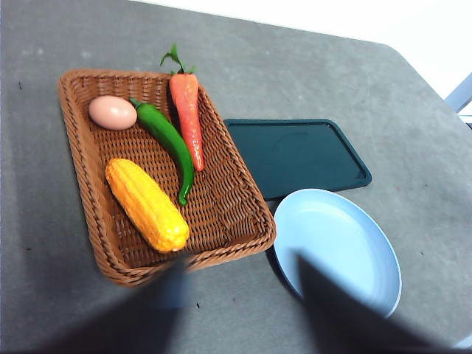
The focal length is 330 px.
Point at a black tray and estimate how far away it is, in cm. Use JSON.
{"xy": [295, 155], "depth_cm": 59.0}
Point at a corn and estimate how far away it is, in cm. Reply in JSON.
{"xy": [146, 204], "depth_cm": 35.5}
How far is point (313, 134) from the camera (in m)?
0.648
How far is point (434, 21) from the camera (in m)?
1.101
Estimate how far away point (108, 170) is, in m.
0.385
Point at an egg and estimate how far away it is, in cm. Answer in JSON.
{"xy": [113, 113], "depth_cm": 43.6}
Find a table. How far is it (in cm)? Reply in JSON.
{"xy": [310, 66], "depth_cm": 83.2}
